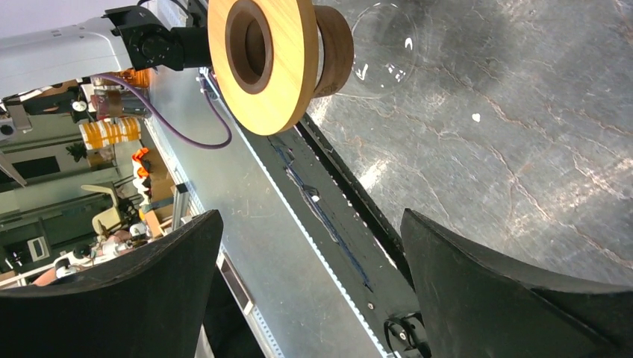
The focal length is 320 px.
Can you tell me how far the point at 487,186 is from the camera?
268mm

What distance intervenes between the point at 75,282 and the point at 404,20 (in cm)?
29.8

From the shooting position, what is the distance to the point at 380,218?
1.236 feet

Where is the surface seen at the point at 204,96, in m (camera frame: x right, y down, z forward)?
(-0.221, -0.166, 0.638)

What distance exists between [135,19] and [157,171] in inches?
106.36

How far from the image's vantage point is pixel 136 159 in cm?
289.3

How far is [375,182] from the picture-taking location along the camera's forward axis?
36.3 centimetres

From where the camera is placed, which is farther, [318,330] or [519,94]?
[318,330]

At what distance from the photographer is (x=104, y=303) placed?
0.216ft

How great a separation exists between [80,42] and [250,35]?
309 millimetres

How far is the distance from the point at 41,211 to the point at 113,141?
165.5 centimetres

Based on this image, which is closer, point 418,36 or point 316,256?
point 418,36

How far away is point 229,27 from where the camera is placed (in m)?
0.228

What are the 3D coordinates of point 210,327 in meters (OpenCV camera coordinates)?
(-0.327, 0.458, 0.993)

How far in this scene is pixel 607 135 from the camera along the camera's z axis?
20.2cm

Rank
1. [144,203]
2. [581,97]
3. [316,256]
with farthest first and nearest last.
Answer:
[144,203], [316,256], [581,97]

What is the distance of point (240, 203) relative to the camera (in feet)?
2.134

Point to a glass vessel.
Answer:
(381, 48)
